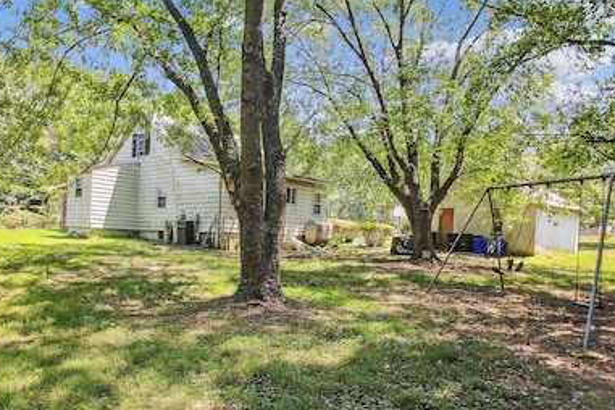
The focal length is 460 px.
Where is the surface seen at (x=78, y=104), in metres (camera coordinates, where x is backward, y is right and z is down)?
(-9.41, -4.60, -1.99)

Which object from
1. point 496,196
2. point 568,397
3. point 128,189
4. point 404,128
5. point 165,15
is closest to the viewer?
point 568,397

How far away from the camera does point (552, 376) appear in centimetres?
445

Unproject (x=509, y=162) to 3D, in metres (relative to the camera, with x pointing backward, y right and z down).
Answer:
(-12.87, 5.64, -1.15)

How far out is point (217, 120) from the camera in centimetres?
747

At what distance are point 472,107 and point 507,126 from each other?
1.18 m

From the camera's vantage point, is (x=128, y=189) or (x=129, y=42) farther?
(x=128, y=189)

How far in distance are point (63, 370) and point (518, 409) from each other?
403 centimetres

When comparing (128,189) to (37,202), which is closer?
(128,189)

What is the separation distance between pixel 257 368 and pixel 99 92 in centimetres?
713

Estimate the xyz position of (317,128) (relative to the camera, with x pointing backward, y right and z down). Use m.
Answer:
(-14.58, 0.31, -2.35)

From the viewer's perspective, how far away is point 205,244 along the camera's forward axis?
1775 centimetres

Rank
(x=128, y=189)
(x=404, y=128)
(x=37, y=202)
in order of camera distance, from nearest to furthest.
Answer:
(x=404, y=128)
(x=128, y=189)
(x=37, y=202)

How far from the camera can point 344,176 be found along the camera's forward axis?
23.4 meters

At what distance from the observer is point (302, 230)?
20768 mm

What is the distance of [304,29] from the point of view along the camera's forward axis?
1416 centimetres

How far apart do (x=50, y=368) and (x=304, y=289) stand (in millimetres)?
5063

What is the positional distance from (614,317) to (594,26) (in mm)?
5149

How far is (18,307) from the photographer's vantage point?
6.43 m

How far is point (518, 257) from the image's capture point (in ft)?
67.0

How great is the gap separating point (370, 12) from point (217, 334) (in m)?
12.2

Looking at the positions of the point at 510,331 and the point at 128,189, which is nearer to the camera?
the point at 510,331

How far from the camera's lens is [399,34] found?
567 inches
